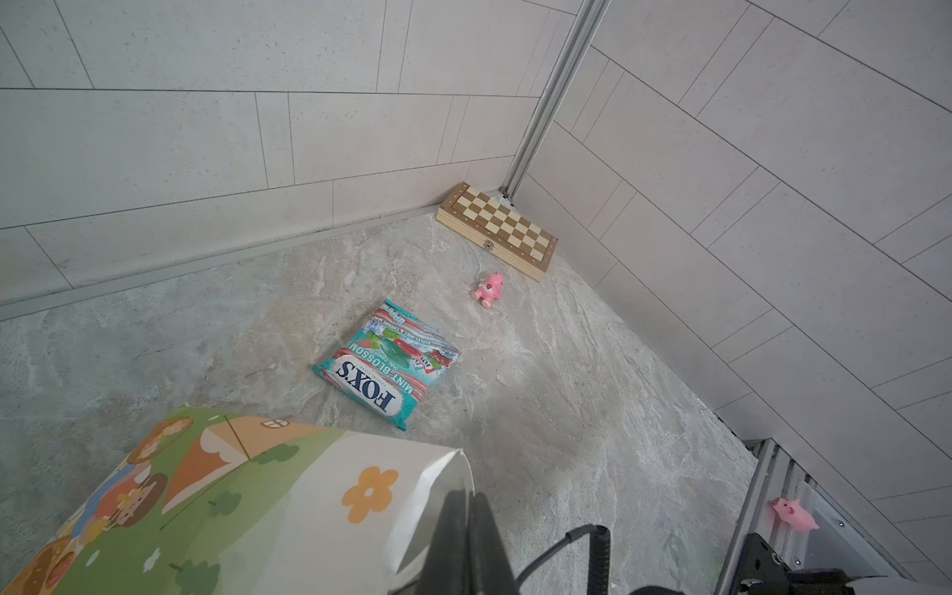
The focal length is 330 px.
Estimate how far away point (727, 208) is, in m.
0.562
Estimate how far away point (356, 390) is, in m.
0.410
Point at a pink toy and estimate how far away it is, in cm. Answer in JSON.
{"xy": [791, 513], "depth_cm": 51.5}
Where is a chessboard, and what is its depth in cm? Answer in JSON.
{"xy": [491, 224], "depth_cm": 67.1}
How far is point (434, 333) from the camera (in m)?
0.500
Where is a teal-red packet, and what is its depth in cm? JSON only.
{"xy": [394, 358], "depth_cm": 44.5}
